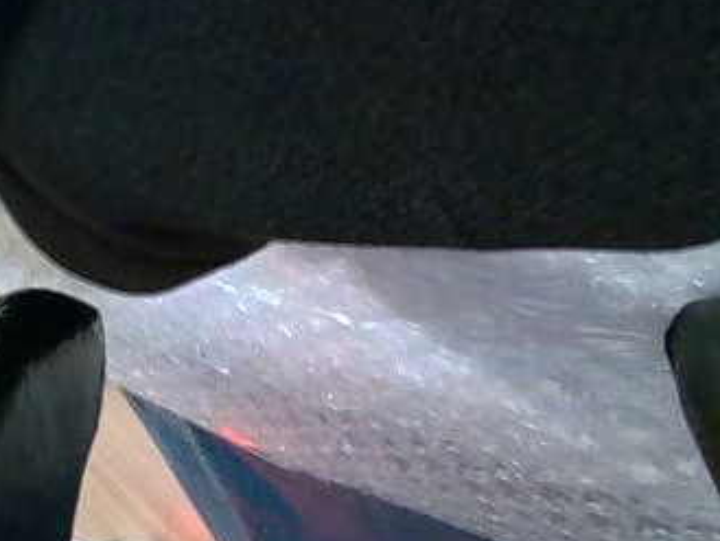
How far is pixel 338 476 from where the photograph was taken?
21.8 cm

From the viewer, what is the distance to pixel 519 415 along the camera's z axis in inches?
6.10

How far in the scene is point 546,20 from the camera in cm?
6.4

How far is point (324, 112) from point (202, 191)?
0.01 metres

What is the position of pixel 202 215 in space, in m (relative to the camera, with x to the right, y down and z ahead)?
(-0.015, -0.005, 0.080)

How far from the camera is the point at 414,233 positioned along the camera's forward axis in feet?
0.25

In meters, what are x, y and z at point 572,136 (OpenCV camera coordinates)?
(0.015, -0.010, 0.068)

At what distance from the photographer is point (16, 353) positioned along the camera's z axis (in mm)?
76

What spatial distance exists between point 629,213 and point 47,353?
0.172 feet

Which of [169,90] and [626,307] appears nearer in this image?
[169,90]

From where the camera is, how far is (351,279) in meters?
0.15

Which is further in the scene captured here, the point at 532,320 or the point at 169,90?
the point at 532,320

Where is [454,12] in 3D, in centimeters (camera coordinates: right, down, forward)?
(0.6, -1.8, 6.5)

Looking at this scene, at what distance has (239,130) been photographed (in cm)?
7.3

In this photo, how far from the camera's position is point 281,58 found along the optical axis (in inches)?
2.71

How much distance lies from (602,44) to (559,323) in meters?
0.07

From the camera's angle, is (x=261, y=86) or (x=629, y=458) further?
(x=629, y=458)

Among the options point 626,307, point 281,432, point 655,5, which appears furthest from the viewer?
point 281,432

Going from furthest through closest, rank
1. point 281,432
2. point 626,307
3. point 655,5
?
point 281,432 > point 626,307 > point 655,5

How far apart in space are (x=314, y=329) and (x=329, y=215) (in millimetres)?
105

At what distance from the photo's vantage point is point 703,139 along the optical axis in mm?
67
